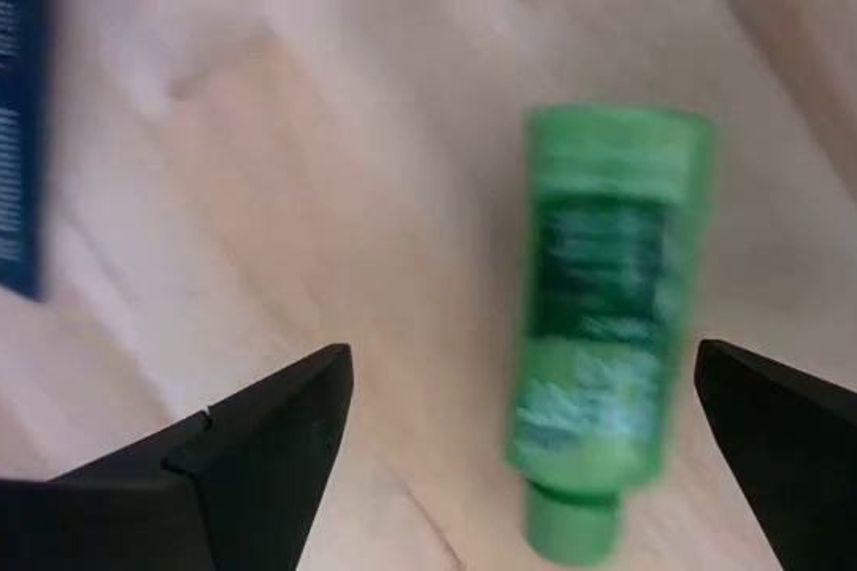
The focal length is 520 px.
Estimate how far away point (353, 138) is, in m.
0.130
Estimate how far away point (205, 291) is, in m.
0.141
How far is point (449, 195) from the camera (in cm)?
12.9
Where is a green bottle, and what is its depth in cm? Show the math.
Location: (619, 157)
Edge pixels: (521, 330), (680, 339)
Apparent size = sqrt((680 - 521)^2 + (339 - 330)^2) = 159 px
Actual size ≈ 3.2 cm
Distance = focal length * actual size / apparent size = 520 * 3.2 / 159 = 10.5 cm
